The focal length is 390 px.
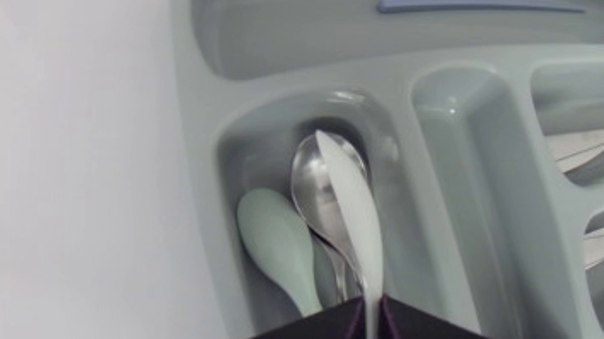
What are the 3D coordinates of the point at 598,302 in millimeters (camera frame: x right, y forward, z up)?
(145, 143, -65)

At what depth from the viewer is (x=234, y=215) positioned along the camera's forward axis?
0.415 ft

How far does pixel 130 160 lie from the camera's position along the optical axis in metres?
0.149

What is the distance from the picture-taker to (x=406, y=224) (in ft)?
0.380

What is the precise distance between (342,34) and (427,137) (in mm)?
66

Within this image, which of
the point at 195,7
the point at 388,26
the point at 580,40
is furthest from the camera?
the point at 580,40

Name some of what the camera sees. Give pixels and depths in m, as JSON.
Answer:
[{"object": "organizer", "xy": [470, 172], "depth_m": 0.148}]

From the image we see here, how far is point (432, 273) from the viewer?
108 millimetres

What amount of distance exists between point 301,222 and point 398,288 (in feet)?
0.127

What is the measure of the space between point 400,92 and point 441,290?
0.065 meters

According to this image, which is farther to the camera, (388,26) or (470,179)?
(388,26)

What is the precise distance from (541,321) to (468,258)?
40 millimetres

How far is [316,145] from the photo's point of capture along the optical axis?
0.126 meters

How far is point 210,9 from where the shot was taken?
16.5 cm

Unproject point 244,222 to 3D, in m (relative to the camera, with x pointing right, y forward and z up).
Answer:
(-0.020, 0.130, -0.017)

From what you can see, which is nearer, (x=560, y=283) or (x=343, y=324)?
(x=343, y=324)

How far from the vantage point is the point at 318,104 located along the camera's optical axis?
0.126m

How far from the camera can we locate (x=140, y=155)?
0.150 m
